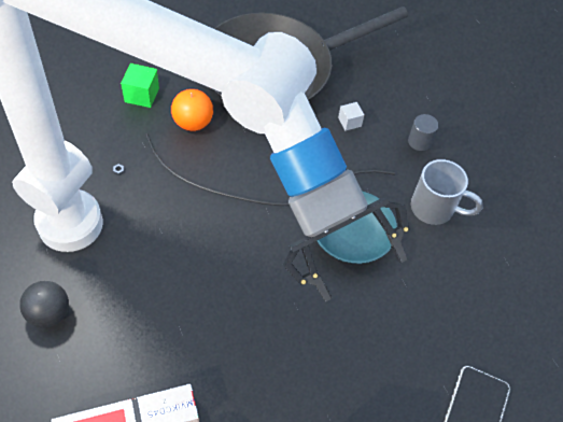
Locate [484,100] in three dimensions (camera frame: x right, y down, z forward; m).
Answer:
(0.377, -0.205, 1.298)

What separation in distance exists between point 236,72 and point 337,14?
0.734 metres

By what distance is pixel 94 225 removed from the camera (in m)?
1.064

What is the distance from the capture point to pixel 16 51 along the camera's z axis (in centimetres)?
74.9

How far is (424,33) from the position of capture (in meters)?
1.385

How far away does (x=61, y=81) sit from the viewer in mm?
1261

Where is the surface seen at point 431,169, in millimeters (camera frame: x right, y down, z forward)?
(241, -67, 1126)

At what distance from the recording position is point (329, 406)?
0.967m

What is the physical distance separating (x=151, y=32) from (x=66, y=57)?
2.161ft

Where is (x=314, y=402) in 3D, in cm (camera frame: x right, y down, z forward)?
(4.7, 26.7, 96.9)

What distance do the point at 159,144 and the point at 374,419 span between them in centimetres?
57.5

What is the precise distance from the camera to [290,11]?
1.397 m

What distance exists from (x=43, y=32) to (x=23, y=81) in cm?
59.2

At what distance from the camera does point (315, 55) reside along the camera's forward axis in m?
1.307

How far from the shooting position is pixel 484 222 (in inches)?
45.32

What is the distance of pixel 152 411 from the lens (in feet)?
2.976
